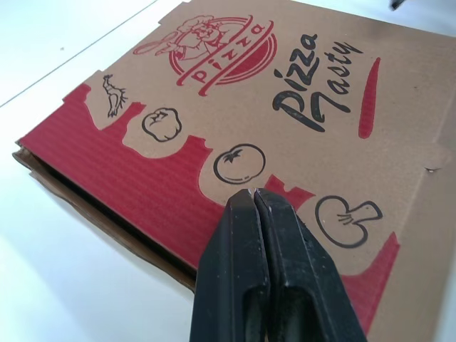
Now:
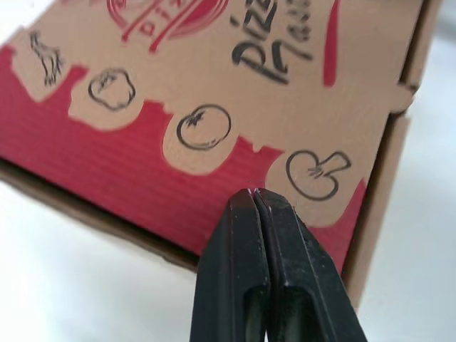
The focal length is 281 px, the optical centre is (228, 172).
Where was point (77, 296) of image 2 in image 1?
[85, 317]
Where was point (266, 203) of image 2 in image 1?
on the gripper
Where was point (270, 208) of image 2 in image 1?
on the gripper
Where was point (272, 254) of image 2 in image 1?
on the gripper
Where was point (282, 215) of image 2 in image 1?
on the gripper
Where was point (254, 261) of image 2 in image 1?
on the gripper
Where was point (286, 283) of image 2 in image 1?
on the gripper
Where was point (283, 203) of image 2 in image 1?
on the gripper
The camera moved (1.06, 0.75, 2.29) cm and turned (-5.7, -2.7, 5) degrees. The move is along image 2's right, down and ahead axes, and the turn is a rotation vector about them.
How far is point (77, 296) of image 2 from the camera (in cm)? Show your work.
Same point in image 1: (85, 317)
Lens distortion: small
Corrected for the turn = (85, 317) rotated by (5.7, 2.7, -5) degrees = (118, 291)
Disparity in x = 118 - 77 = 41 px
Pixels from centre = 118 - 228 = -110 px
Depth = (focal length * move right - pixels from centre * move ahead) / disparity = (281 * 1.06 - (-110) * 2.29) / 41 = (297.86 - (-251.9)) / 41 = 549.76 / 41 = 13.4 cm
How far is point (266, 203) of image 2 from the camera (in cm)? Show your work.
Same point in image 1: it moves with the camera, so can't triangulate
Depth by eye ~ 8.4 cm
